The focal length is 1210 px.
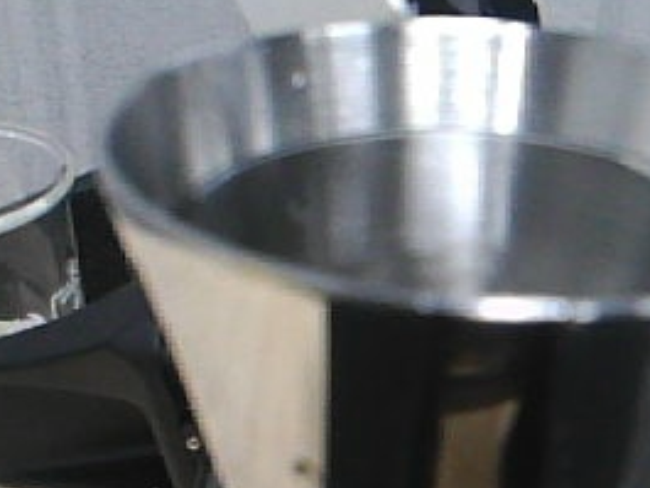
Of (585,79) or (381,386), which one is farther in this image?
(585,79)

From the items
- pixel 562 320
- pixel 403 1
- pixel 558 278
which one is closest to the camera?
pixel 562 320

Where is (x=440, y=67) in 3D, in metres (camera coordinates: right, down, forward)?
(0.010, -0.015, 0.101)

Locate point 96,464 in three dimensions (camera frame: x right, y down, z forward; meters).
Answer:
(-0.044, 0.043, 0.237)

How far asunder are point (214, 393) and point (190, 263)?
0.035ft

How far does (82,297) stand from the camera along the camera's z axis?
0.905ft

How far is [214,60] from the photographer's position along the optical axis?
95 mm

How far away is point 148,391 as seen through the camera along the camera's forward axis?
0.210 m

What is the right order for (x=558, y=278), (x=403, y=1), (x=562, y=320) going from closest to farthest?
(x=562, y=320) → (x=558, y=278) → (x=403, y=1)

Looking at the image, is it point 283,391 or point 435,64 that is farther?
point 435,64

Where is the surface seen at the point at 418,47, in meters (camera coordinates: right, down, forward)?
(0.008, -0.016, 0.100)

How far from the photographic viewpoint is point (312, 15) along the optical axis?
7.13 inches

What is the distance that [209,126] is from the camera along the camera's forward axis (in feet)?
0.311

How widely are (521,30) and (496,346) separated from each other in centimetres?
4.7

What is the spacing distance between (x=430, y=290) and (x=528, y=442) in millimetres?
34

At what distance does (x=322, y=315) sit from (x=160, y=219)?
1.3cm

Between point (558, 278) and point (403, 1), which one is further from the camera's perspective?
point (403, 1)

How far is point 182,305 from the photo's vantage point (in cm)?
7.1

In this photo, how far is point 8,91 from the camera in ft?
1.696

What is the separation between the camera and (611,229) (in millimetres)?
97

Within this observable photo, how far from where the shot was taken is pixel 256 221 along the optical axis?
9.6cm

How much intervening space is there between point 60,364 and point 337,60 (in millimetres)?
132
